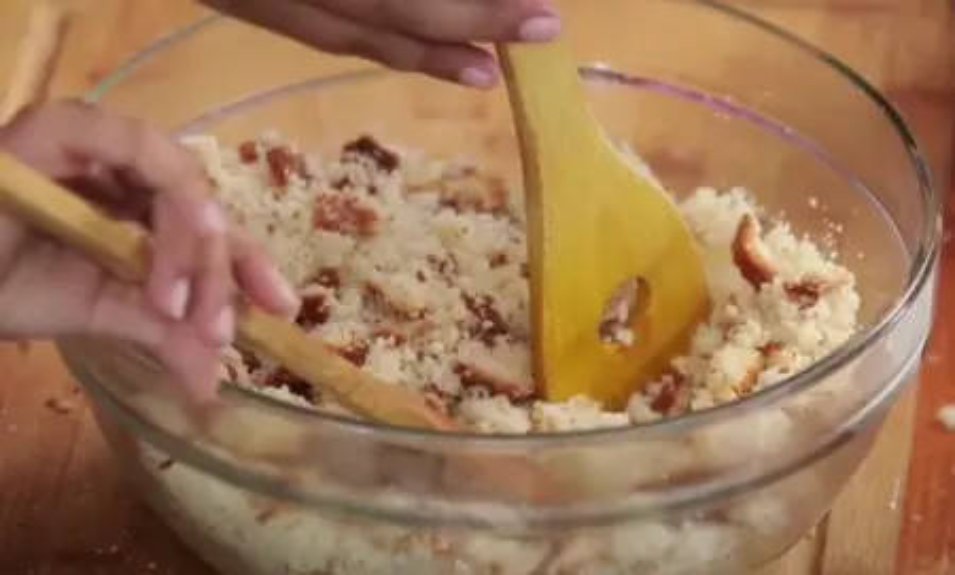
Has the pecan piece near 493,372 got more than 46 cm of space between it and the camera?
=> yes
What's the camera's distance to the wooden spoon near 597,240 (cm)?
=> around 80.5 cm
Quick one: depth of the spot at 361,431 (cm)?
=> around 70.1 cm
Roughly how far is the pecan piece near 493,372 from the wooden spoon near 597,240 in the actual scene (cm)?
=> around 5.3 cm
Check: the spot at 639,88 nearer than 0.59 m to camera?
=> no
